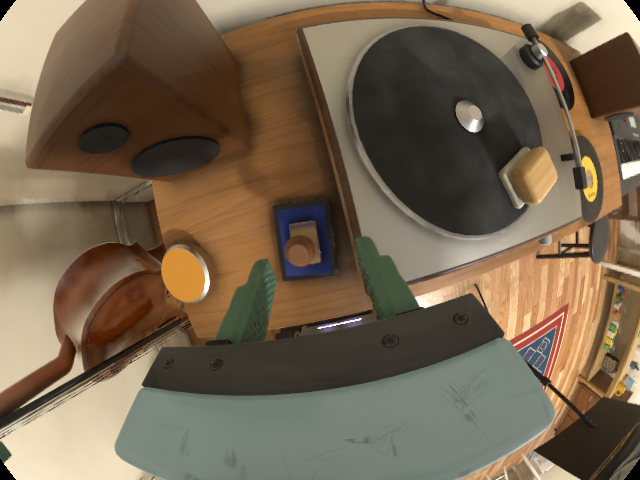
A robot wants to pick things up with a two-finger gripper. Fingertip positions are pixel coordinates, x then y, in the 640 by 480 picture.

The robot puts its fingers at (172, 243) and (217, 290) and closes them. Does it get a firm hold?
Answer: Yes

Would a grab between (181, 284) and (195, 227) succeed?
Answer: No

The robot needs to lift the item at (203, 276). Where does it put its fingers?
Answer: [[176, 240], [205, 301]]

